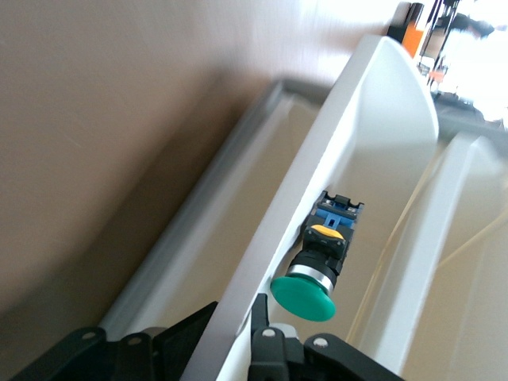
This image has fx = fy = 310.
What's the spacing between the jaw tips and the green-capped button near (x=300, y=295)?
Roughly 35 millimetres
